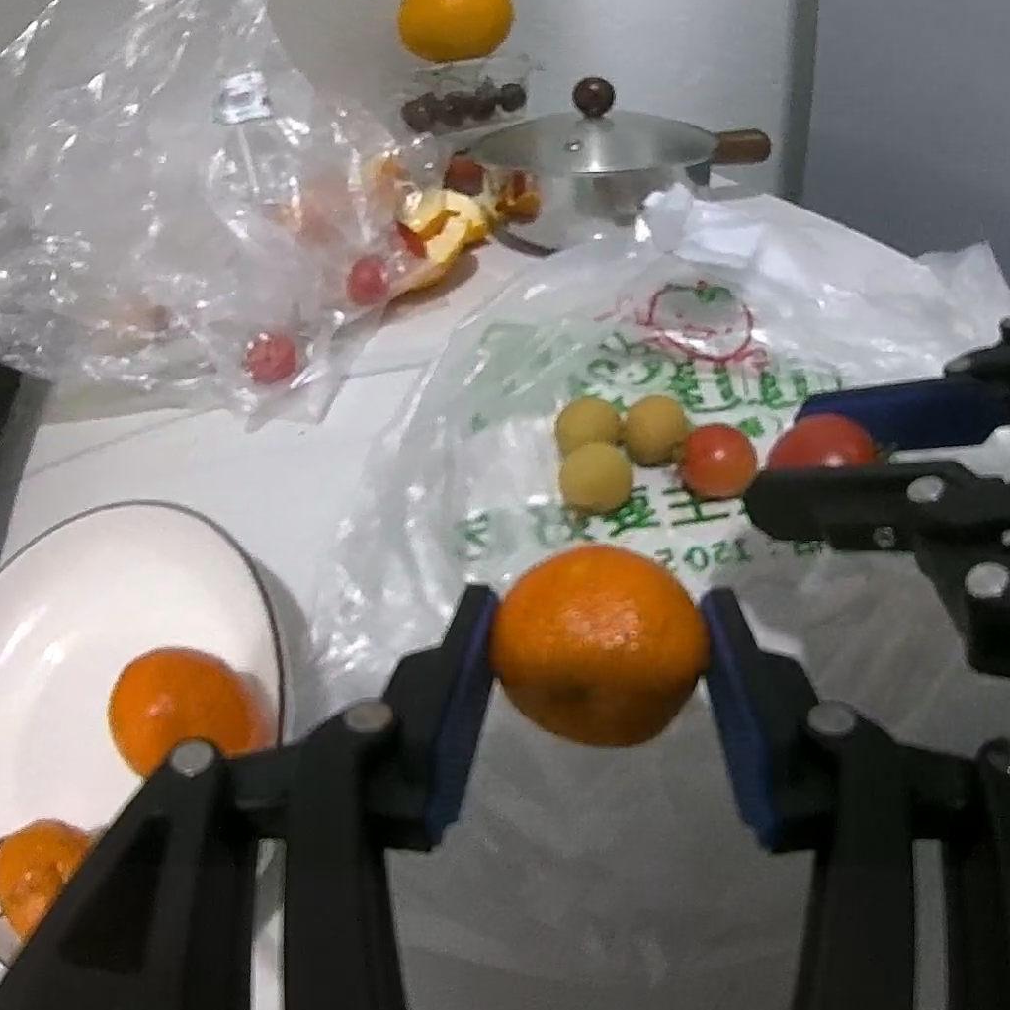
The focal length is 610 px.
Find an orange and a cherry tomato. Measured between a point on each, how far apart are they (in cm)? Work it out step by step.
Orange: at (596, 642), depth ≈ 10.1 cm
Cherry tomato: at (716, 455), depth ≈ 21.1 cm
Difference across the image ≈ 5.4 cm
Depth difference = 21.1 − 10.1 = 11.0 cm
Total distance = √(difference across the image² + depth difference²) = √(5.4² + 11.0²) = 12.3 cm
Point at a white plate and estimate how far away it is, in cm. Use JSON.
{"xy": [129, 580], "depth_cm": 17.4}
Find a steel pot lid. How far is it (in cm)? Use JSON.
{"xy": [601, 138], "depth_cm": 35.6}
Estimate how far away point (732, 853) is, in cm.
12.8
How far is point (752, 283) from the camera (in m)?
0.263
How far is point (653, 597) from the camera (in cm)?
10.7
